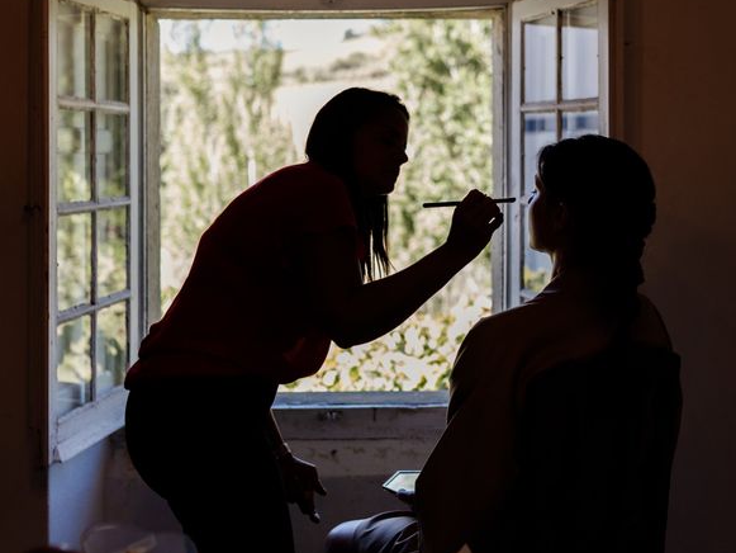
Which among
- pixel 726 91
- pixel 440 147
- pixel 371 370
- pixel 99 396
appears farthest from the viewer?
pixel 440 147

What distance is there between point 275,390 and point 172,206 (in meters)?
3.44

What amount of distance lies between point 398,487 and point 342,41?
350cm

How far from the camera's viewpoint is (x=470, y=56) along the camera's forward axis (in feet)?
17.9

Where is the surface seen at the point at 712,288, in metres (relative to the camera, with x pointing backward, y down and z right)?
(-2.59, 0.03, 0.79)

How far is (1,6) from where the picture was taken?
2.48 metres

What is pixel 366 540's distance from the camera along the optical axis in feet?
6.84

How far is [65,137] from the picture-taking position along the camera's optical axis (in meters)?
2.80

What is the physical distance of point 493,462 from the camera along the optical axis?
1.79 metres

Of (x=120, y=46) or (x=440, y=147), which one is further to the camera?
(x=440, y=147)

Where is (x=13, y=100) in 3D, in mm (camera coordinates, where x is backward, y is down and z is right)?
(-2522, -391, -790)

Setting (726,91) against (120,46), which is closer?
(726,91)

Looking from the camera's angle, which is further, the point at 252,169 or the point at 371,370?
the point at 252,169

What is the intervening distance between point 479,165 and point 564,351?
11.8 ft

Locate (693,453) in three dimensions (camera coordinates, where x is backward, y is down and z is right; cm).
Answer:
(-267, 42, 77)

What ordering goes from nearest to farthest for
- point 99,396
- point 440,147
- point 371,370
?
point 99,396 < point 371,370 < point 440,147

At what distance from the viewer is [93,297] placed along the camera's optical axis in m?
2.94

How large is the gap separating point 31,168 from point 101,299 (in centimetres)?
54

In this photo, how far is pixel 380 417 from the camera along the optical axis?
318 centimetres

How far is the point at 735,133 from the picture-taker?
99.7 inches

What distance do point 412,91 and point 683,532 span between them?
3.26 m

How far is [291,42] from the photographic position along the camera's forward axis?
14.2ft

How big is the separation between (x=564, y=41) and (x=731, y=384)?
0.98m
